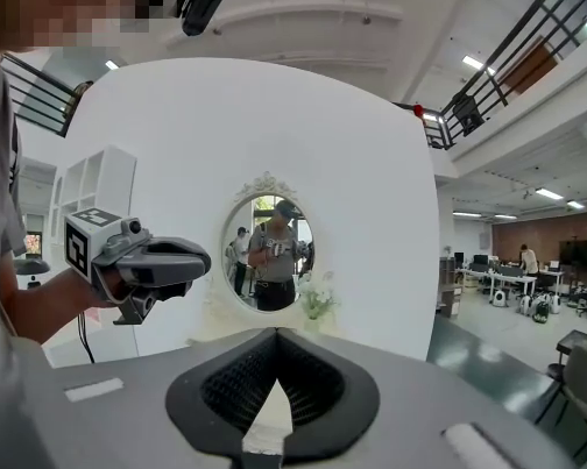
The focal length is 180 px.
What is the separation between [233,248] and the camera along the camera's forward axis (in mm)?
819

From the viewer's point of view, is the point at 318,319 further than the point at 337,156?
No

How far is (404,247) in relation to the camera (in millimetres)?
802

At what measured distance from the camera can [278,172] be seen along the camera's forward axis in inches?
32.72

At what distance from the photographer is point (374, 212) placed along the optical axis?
0.812 meters

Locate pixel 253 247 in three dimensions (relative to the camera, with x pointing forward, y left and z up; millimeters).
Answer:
(814, 189, -61)

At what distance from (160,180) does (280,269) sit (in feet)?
2.922

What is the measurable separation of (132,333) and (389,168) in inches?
75.05

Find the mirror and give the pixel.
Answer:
[271,254]

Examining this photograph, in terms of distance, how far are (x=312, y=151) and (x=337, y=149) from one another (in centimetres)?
12.5

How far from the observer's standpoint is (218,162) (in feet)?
2.798

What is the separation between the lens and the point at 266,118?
0.862 metres

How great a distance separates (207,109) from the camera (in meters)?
0.888

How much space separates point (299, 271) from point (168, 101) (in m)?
1.472

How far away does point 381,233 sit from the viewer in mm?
805

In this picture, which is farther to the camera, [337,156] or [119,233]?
[337,156]

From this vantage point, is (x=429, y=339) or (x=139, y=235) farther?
(x=429, y=339)

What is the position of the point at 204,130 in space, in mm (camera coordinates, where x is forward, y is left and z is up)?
(876, 514, 617)
